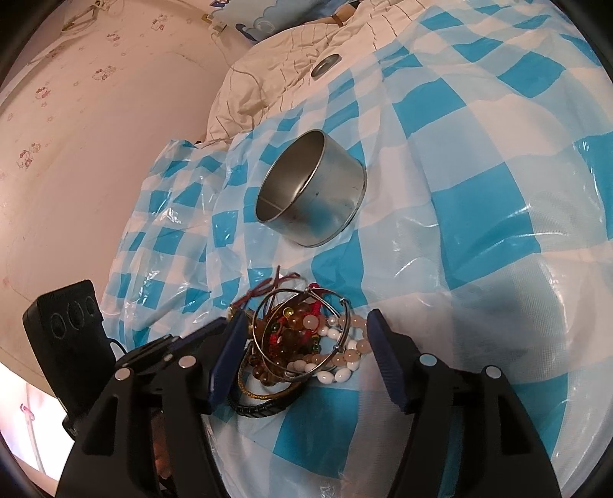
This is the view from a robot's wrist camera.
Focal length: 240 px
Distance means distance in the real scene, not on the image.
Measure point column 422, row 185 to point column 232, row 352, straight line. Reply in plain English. As the crow flies, point column 422, row 185 to point column 232, row 352 is 12.9 centimetres.
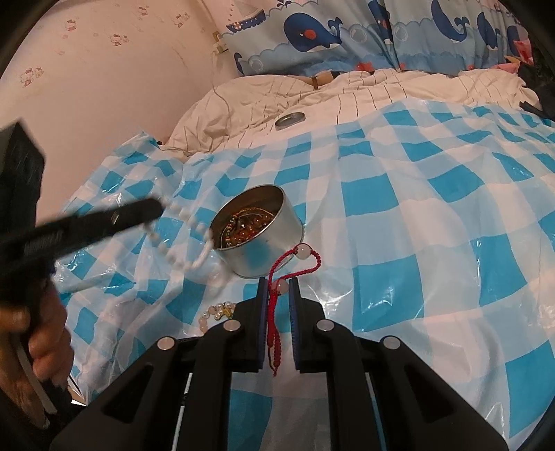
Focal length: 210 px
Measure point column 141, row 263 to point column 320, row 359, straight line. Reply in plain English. As the crow flies, point column 141, row 263 to point column 320, row 359 is 35.0 centimetres.
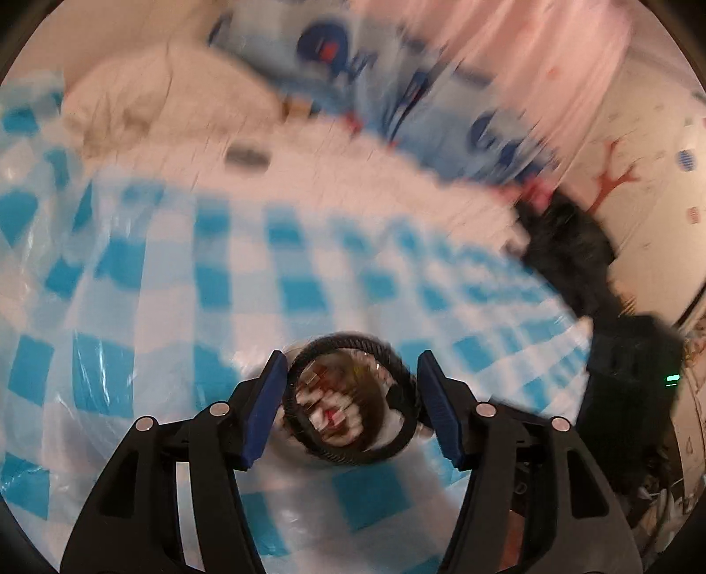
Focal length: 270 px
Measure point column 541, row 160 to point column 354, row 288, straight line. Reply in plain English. As the crow flies, point column 541, row 160 to point column 354, row 288 is 145.1 centimetres.
